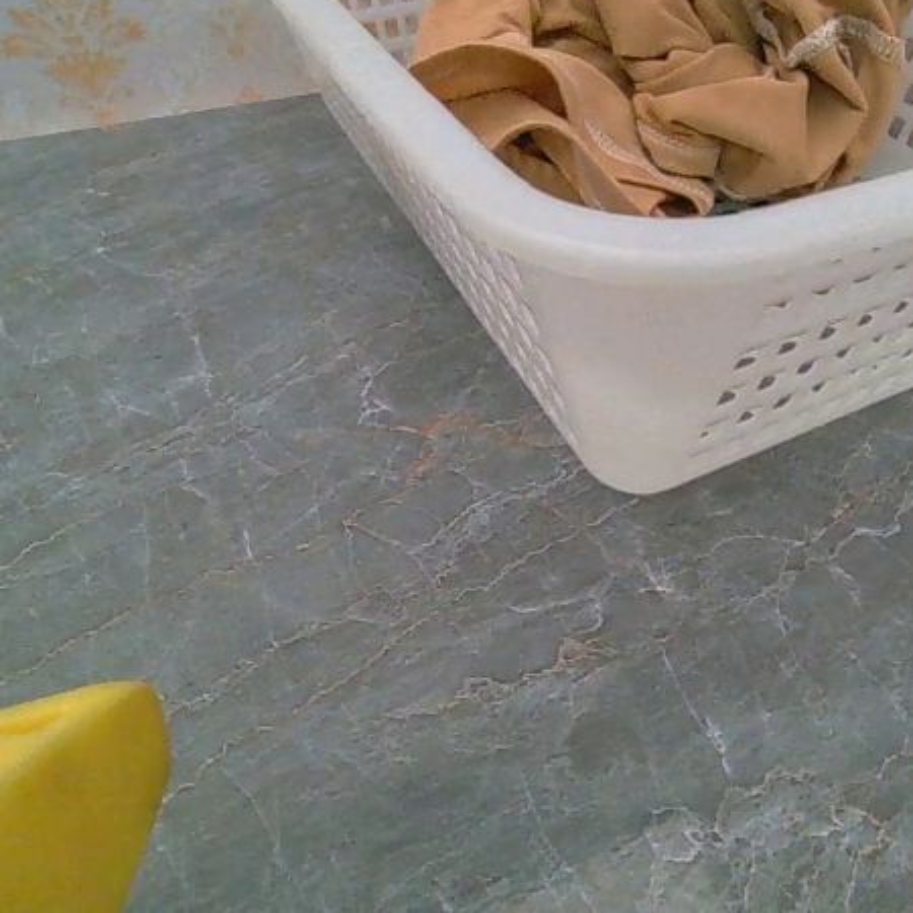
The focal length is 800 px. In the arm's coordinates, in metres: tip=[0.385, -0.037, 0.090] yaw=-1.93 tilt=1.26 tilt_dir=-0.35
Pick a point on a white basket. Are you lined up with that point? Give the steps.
White basket: pixel (680, 345)
Spot straight below the gripper: (574, 905)
Gap right in the image ≈ 0.021 m
Gap up in the image ≈ 0.071 m
Image right, in the arm's axes = (cos(yaw), sin(yaw)) = (cos(-1.93), sin(-1.93)) = (-0.352, -0.936)
Image up, in the arm's axes = (-sin(yaw), cos(yaw)) = (0.936, -0.352)
Move = gap right × image right + gap up × image up = 0.021 × (-0.352, -0.936) + 0.071 × (0.936, -0.352) = (0.059, -0.045) m
Target = tip + move = (0.385, -0.037) + (0.059, -0.045) = (0.444, -0.082) m
Distance to move = √(0.059² + (-0.045)²) = 0.074 m
Lined up (within 0.02 m)? 0.074 ≥ 0.02, so no
